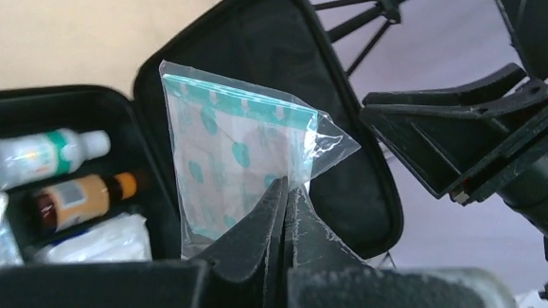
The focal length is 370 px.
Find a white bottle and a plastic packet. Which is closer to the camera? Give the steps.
White bottle: pixel (32, 157), depth: about 33.5 cm
Plastic packet: pixel (242, 135), depth: about 14.6 cm
Depths: 14.6 < 33.5
Closer to the camera: plastic packet
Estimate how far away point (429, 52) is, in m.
0.763
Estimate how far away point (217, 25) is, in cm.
32.3
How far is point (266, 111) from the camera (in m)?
0.139
